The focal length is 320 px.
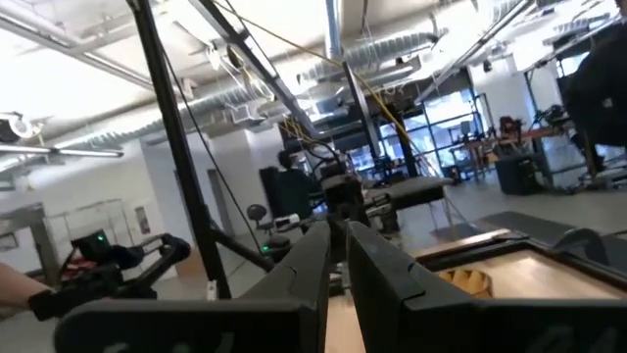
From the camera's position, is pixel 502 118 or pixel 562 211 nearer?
pixel 562 211

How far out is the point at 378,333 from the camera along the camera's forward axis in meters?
0.078

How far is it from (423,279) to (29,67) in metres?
4.513

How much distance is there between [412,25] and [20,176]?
21.240ft

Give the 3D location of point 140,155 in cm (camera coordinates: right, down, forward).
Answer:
(-291.8, -40.5, 540.8)

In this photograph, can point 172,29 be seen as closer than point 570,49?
Yes

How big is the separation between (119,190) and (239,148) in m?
2.120

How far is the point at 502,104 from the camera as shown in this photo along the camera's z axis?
5.385 meters

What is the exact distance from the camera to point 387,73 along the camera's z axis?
5.533 metres

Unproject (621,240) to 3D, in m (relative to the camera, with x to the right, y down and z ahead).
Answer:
(2.555, 0.506, 2.594)

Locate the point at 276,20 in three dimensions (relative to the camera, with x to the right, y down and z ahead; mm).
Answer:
(-407, -1881, 3745)

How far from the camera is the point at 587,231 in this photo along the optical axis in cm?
61.6

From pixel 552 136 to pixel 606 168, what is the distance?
78.3 centimetres

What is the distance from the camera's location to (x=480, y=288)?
38.4 centimetres

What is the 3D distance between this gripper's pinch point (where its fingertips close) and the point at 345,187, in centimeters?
51.1

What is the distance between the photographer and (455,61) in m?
5.361

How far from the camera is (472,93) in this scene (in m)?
5.550

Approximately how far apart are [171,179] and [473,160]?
17.653ft

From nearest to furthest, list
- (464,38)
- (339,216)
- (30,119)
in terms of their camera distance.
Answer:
1. (339,216)
2. (30,119)
3. (464,38)

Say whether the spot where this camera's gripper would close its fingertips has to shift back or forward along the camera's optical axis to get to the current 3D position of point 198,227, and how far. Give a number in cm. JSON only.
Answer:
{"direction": "forward", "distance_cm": 69.2}

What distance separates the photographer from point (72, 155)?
5.193 metres

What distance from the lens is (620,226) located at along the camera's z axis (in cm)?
283.4

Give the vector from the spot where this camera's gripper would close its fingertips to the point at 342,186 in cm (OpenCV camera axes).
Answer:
(5.0, -0.4, 50.7)

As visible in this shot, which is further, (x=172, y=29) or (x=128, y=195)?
(x=128, y=195)

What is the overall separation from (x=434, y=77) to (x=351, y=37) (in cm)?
187.7

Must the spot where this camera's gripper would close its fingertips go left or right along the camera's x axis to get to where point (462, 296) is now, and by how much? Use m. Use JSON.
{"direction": "right", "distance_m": 0.018}

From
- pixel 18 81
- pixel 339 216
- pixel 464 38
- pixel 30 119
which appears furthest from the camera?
pixel 464 38
